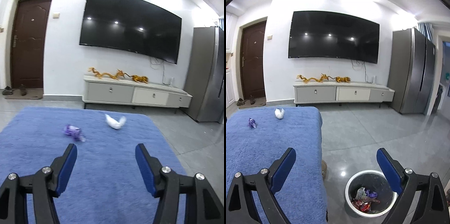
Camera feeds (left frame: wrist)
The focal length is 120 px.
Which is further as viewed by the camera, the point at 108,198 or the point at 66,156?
the point at 108,198

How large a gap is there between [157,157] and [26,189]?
34.5cm

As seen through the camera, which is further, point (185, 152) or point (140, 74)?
point (140, 74)

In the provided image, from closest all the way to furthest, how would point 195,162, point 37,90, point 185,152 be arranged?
point 195,162, point 185,152, point 37,90

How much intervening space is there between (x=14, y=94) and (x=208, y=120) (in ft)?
12.045

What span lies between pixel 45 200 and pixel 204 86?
7.509 feet

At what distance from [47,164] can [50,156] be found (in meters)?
0.028

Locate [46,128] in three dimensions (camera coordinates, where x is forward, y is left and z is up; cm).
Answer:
(37.4, 21.9, -5.5)

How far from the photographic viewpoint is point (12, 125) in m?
0.341

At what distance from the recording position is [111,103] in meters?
1.608

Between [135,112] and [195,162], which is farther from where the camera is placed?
[135,112]

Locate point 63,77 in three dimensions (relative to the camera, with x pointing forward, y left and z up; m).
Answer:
(1.580, 0.670, 0.481)

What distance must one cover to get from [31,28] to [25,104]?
4.823 feet

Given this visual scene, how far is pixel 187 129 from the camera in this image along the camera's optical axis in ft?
5.112

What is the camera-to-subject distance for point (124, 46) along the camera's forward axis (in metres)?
1.512

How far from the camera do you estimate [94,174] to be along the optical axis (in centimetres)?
25.5

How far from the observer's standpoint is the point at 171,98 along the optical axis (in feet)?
5.937

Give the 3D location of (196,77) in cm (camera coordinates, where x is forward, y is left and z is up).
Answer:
(177.7, -152.2, 62.4)

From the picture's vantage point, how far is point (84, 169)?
0.859 feet

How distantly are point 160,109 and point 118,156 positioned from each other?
1.944 meters

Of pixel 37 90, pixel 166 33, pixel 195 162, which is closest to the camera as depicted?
pixel 195 162

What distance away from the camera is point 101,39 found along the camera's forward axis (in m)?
1.398

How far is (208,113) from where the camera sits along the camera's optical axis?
176.6 cm
